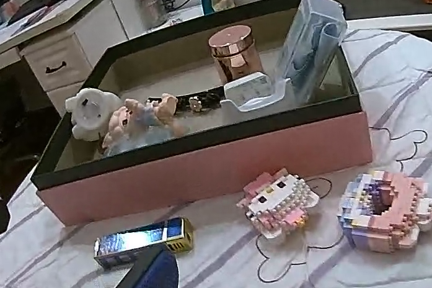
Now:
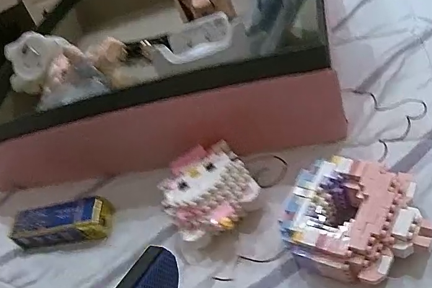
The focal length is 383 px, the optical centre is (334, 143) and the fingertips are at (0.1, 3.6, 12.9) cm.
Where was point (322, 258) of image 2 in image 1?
[373, 234]
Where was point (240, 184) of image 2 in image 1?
[305, 195]
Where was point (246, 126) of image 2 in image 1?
[300, 157]
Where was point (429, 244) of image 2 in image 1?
out of view
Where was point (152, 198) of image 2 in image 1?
[227, 216]
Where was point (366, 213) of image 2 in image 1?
[398, 203]
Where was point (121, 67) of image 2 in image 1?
[176, 117]
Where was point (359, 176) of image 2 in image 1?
[389, 181]
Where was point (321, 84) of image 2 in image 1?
[355, 124]
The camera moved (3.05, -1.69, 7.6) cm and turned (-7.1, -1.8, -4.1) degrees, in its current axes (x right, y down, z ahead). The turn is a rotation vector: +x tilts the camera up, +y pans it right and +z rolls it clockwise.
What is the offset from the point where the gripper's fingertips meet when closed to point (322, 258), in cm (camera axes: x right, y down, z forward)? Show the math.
Same point in image 1: (373, 234)
Lens distortion: small
Without the rotation = (373, 234) rotated by (7.1, 1.8, 4.1) degrees = (379, 188)
Disparity in y = 188 - 258 = -70 px
Pixels from centre = 188 - 143 = 45 px
Depth = (focal length * move down - pixels from centre * move ahead) / disparity = (383 * (-1.69) - 45 * 7.6) / (-70) = (-647.27 - 342) / (-70) = -989.27 / (-70) = 14.1 cm
Right of the camera ~ -0.5 cm
Down from the camera ~ 4.4 cm
From the fingertips = (right, down, depth) - fingertips = (-0.5, 4.4, 14.1) - (0.1, 3.6, 12.9) = (-0.6, 0.8, 1.2) cm
Between the fingers? maybe
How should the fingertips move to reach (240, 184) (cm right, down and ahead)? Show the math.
Same point in image 1: (305, 195)
Lens distortion: small
Without the rotation = (305, 195) rotated by (7.1, 1.8, 4.1) degrees = (315, 145)
Disparity in x = 315 - 240 = 75 px
Pixels from centre = 315 - 334 = -19 px
Depth = (focal length * move right - pixels from centre * move ahead) / disparity = (383 * 3.05 - (-19) * 7.6) / 75 = (1168.15 - (-144.4)) / 75 = 1312.55 / 75 = 17.5 cm
Right of the camera = (x - centre x) * depth / focal length = (240 - 334) * 17.5 / 383 = -4.3 cm
Down from the camera = (y - centre y) * depth / focal length = (184 - 143) * 17.5 / 383 = 1.9 cm
From the fingertips = (right, down, depth) - fingertips = (-4.3, 1.9, 17.5) - (0.1, 3.6, 12.9) = (-4.4, -1.7, 4.6) cm
Between the fingers? no
